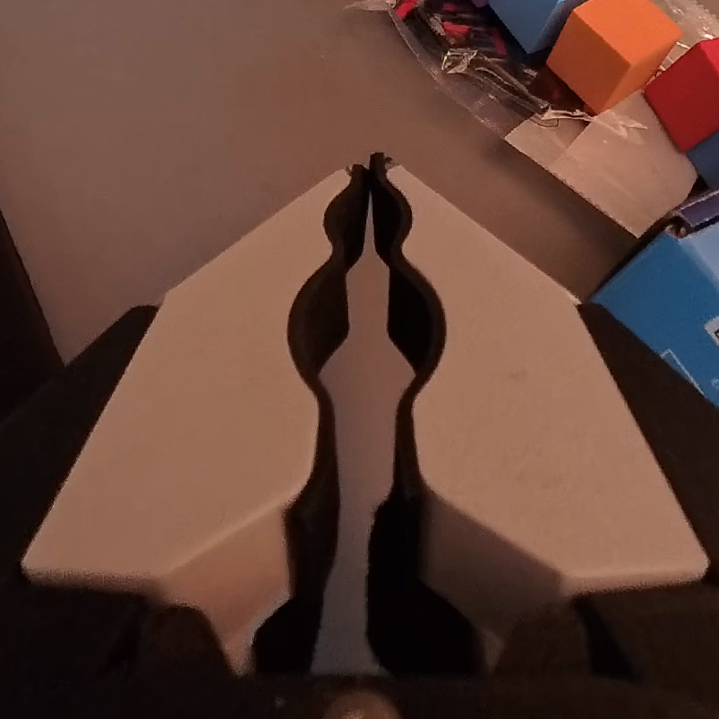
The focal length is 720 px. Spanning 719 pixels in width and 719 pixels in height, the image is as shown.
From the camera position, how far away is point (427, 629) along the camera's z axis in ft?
0.536

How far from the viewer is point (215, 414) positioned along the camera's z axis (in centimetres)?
8.1

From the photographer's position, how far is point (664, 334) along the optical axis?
0.514 feet

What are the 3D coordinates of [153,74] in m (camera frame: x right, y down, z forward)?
(-0.063, -0.089, 0.210)

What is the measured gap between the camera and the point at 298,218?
0.111m

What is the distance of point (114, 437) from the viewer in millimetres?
79

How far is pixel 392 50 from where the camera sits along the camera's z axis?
0.758ft

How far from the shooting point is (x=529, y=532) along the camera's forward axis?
0.232 ft

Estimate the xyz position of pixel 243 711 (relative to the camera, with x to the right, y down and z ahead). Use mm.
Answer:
(-8, 24, 56)

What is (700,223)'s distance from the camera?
148 mm

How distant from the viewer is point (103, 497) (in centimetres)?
7.3

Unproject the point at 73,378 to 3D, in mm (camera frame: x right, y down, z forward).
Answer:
(-33, 1, 85)
